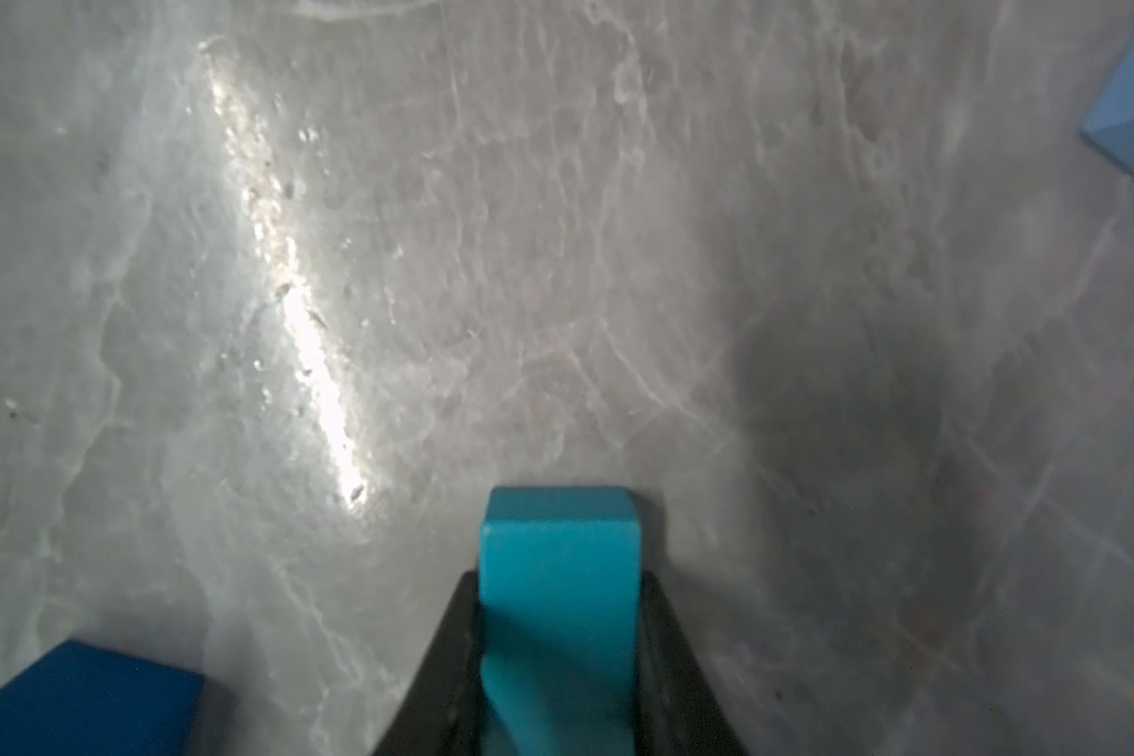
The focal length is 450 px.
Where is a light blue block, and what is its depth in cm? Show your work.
Pixel: (558, 536)
Endpoints: (485, 621), (635, 621)
Apparent size = 635 - 485 = 150 px
Actual size ~ 2.6 cm
Depth = focal length * actual size / apparent size = 450 * 2.6 / 150 = 7.8 cm
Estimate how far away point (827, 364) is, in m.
0.088
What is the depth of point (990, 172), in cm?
8.5
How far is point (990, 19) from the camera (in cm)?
8.2
